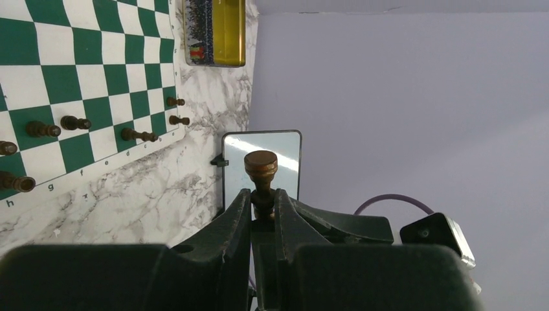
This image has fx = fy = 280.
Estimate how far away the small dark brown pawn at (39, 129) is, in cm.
24.7
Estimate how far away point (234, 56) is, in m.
0.639
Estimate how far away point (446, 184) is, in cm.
82.5
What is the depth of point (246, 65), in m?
0.825
